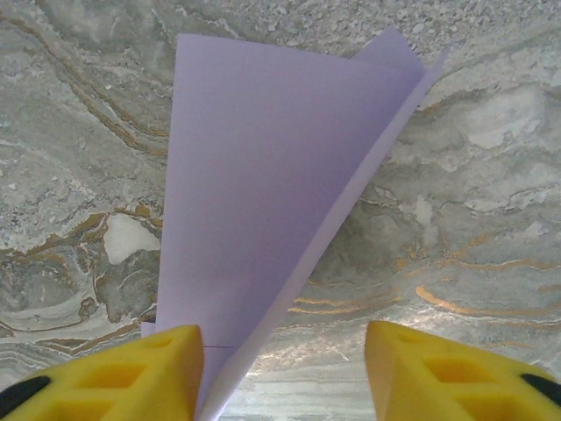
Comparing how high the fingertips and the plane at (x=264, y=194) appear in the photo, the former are lower.
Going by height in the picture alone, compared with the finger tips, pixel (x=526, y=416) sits lower.
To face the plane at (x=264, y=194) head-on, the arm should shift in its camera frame up.
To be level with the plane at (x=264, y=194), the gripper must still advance 3.9 centimeters.
